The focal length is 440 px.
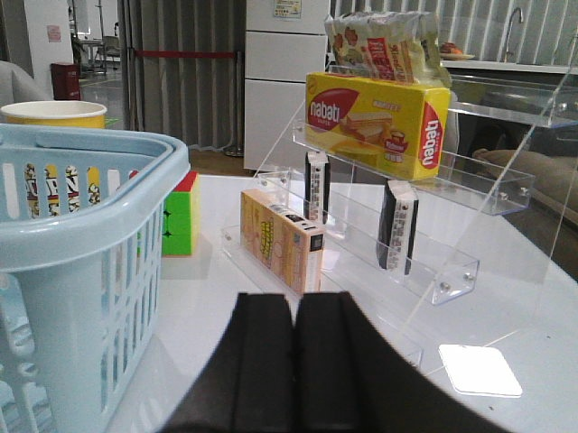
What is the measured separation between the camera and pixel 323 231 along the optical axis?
466 millimetres

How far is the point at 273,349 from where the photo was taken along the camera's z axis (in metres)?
0.089

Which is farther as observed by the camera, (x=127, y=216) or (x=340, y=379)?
(x=127, y=216)

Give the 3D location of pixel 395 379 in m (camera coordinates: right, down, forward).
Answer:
(0.019, 0.030, 0.078)

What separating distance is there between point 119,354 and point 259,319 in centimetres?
25.7

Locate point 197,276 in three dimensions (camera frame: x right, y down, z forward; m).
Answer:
(-0.107, 0.085, 0.534)

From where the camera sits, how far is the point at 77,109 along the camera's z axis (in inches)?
23.31

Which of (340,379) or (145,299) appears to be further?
(145,299)

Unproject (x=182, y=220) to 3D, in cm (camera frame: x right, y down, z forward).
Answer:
(-12.9, 1.8, 55.7)

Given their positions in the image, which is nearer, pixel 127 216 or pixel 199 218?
pixel 127 216

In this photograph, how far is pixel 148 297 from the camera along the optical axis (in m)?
0.377

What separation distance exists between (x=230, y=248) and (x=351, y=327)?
0.514m

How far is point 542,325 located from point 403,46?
330mm

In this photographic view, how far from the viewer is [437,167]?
1.501 ft

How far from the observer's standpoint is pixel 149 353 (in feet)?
1.326

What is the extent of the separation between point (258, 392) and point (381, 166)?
16.65 inches

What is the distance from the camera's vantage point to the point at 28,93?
1.567 metres

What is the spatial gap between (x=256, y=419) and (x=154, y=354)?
364mm

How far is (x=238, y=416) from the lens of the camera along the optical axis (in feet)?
0.236

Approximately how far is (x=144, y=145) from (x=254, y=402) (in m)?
0.356

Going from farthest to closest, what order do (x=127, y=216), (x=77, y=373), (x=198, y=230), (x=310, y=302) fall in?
(x=198, y=230) → (x=77, y=373) → (x=127, y=216) → (x=310, y=302)

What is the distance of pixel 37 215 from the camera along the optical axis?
16.53 inches

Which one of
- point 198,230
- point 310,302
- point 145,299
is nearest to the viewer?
point 310,302
